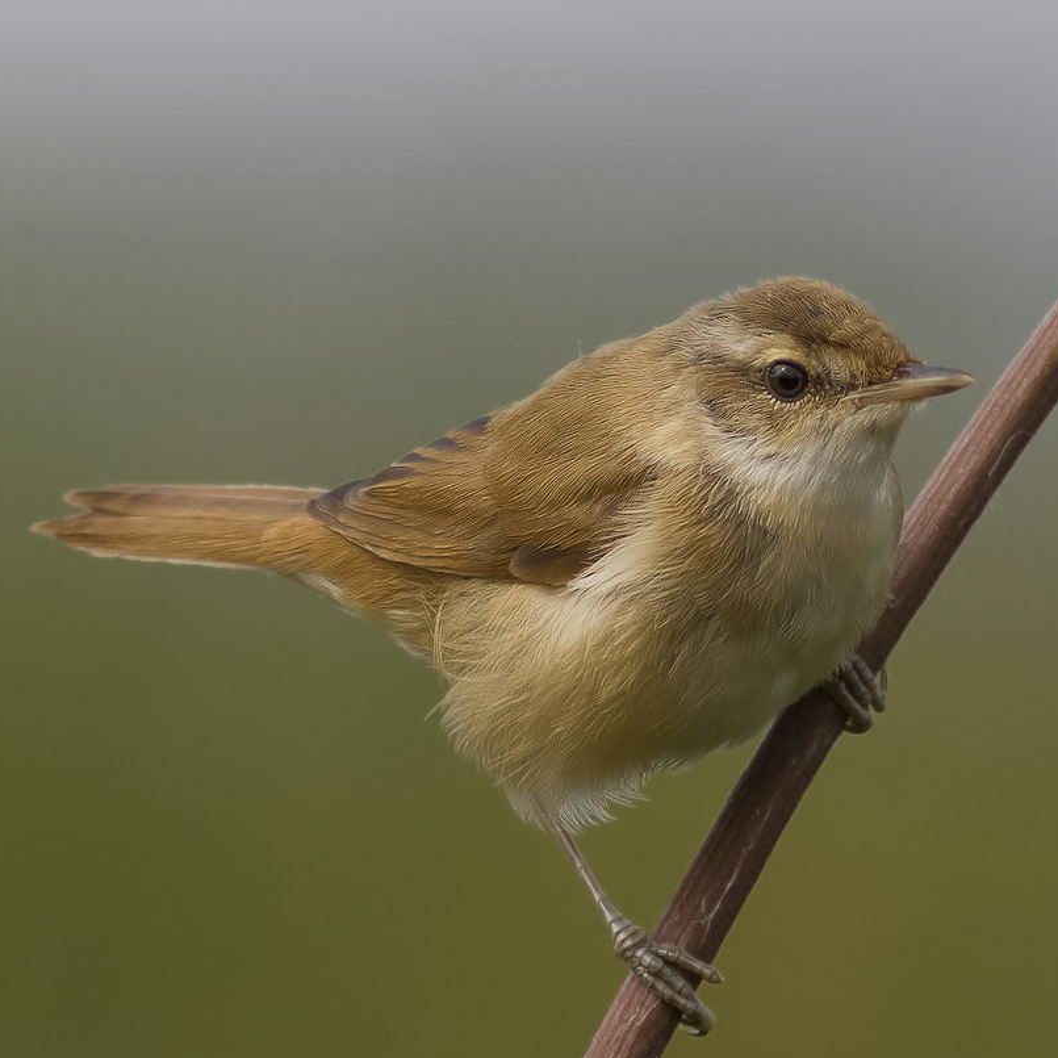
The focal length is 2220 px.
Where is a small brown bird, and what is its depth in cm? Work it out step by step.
Position in the image: (606, 556)
Edges: (41, 529), (895, 494)
Size in the image = sqrt((895 - 41)^2 + (529 - 494)^2) = 855 px
Physical size ≈ 10.8 cm
Distance from the camera = focal length * physical size / size in the image = 2220 * 10.8 / 855 = 28.0 cm
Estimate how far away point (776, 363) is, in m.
0.273
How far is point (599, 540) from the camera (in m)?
0.281
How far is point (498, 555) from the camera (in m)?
0.296
